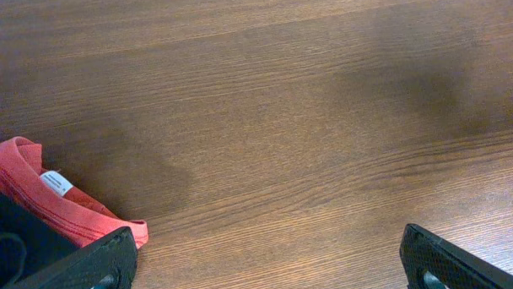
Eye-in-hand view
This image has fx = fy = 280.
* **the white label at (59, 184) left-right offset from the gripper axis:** 199 mm left
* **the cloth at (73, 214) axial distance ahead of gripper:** 118 mm
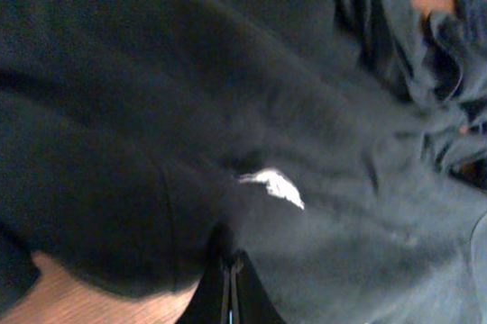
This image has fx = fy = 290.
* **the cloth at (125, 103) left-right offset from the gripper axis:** 47 mm left
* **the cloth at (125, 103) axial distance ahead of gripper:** 56 mm
